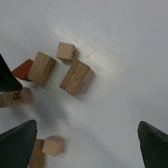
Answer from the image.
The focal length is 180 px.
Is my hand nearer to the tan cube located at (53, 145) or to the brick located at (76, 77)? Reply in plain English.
When the tan cube located at (53, 145) and the brick located at (76, 77) are compared by distance to the fingertips, the closer is the brick.
